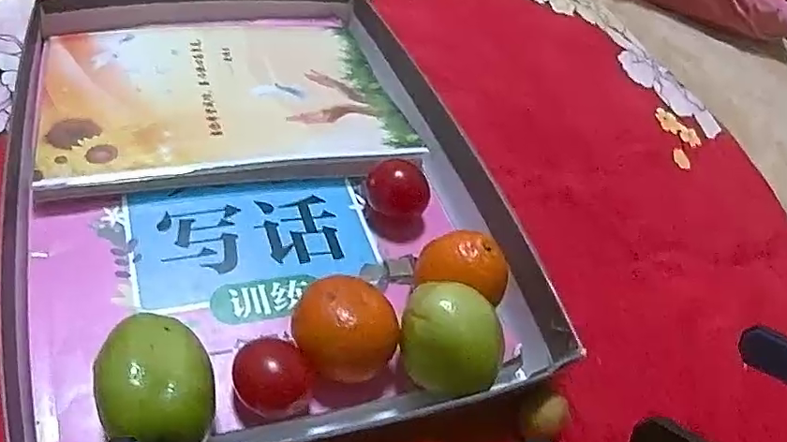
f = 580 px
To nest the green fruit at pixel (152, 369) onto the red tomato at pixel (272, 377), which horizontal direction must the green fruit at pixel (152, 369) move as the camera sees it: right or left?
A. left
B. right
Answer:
B
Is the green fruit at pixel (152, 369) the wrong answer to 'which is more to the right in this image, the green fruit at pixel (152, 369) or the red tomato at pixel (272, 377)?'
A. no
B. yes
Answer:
B
